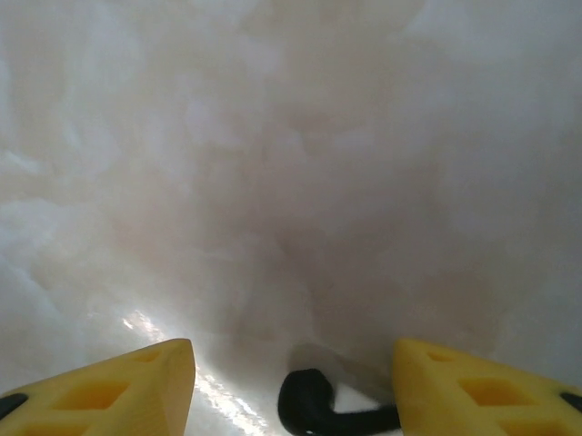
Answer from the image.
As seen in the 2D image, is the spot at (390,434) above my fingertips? No.
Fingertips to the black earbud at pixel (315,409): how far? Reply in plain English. About 1.4 cm.
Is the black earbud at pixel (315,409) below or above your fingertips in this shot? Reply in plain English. The black earbud at pixel (315,409) appears below the fingertips in the shot.
